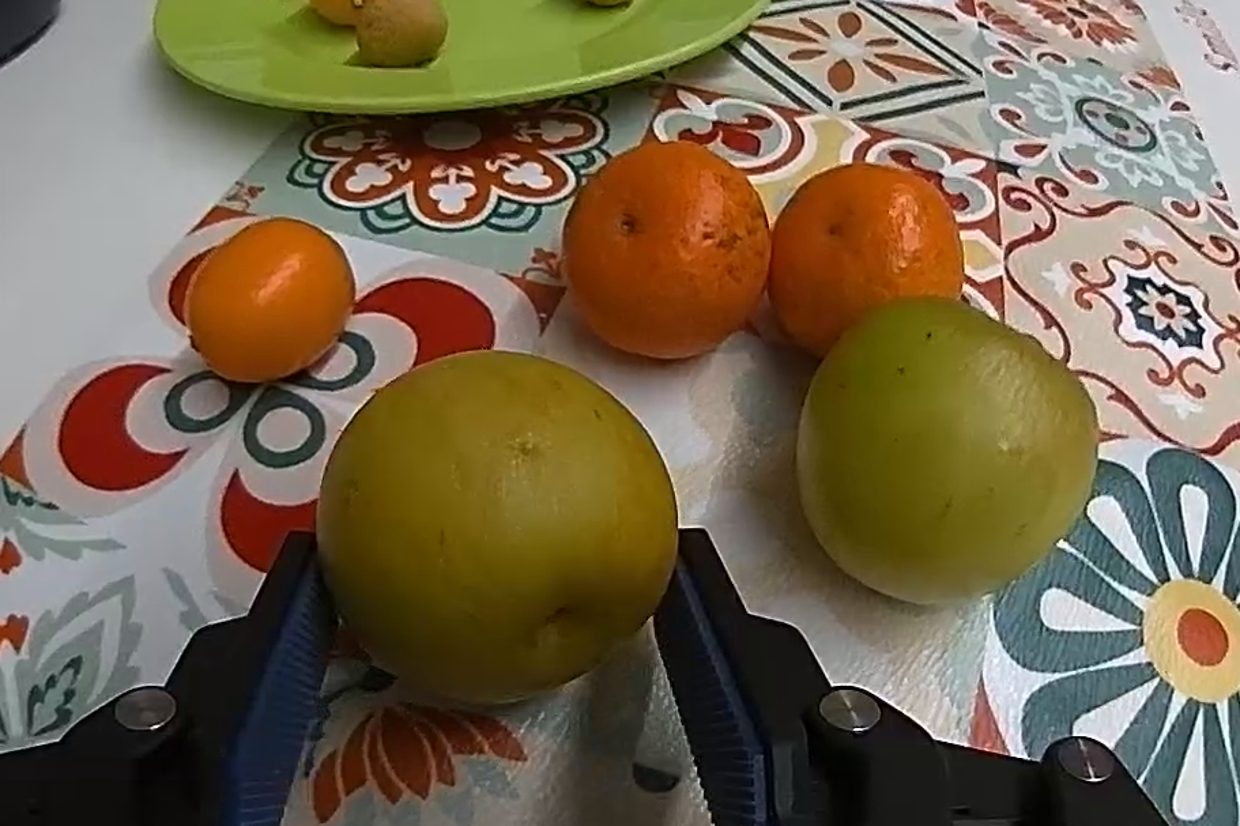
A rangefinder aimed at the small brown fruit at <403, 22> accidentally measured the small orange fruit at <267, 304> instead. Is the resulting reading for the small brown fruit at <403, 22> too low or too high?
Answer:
Too low
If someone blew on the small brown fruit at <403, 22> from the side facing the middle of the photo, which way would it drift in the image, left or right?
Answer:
Left
